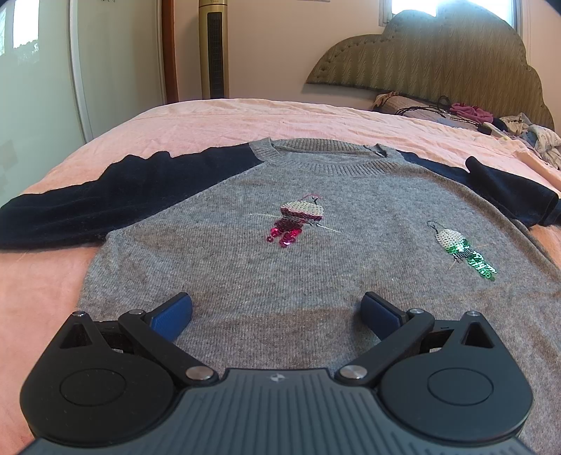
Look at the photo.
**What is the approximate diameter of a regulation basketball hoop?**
A regulation basketball hoop has an inner diameter of about 45.7 centimetres, or 18 inches.

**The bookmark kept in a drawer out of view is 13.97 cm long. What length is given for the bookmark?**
13.97 cm

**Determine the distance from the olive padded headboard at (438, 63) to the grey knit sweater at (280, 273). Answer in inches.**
63.6

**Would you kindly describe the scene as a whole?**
A grey knitted garment with dark sleeves and sequined decorations lies on a bed with a pink sheet, and black gripper fingers with blue inner pads reach in from the bottom of the view. Behind it are a few crumpled fabric items and an olive headboard with a curved edge. A tall gold and black column stands near the wall, and a pale panel is visible at the left.

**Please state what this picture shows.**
The picture shows a grey garment with dark navy sleeves spread out on a pink-covered bed, with two black gripper fingers at the bottom edge.

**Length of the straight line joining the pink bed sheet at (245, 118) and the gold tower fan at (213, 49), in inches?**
32.9

